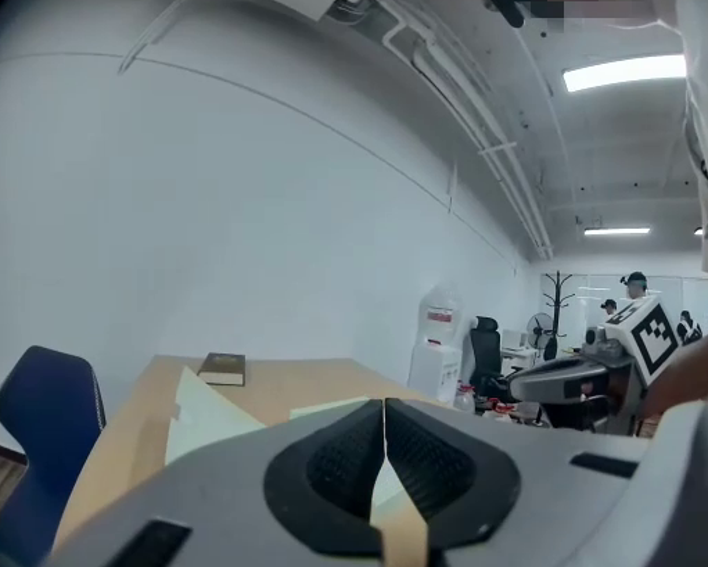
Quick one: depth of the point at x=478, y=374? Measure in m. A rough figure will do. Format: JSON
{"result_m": 1.78}
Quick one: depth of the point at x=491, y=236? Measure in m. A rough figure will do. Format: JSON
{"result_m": 2.47}
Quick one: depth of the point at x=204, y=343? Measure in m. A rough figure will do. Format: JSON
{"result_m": 0.83}
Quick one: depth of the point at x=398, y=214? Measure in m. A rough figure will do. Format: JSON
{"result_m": 1.49}
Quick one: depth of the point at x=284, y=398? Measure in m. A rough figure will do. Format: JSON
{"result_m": 0.63}
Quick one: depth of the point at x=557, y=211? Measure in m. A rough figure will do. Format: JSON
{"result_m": 2.95}
